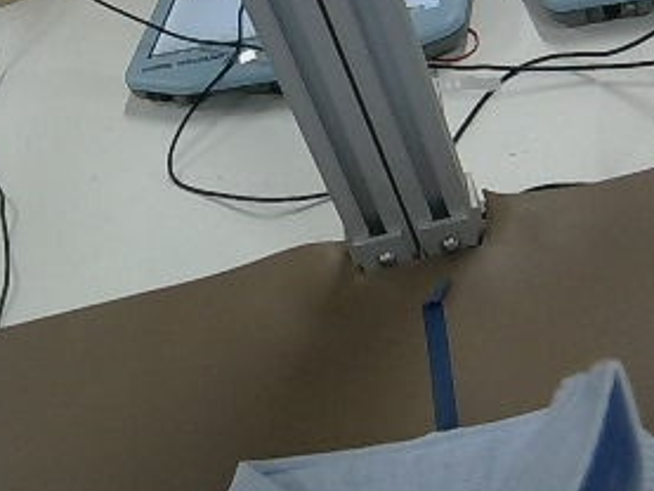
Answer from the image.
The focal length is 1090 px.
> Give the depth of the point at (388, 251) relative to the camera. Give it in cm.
approximately 55.6 centimeters
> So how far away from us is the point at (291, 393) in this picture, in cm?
approximately 53.6 centimeters
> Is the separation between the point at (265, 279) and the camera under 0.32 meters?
no
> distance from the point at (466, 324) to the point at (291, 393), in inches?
approximately 3.5 inches
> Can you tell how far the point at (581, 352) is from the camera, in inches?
approximately 19.7 inches
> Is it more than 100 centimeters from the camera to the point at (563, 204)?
no
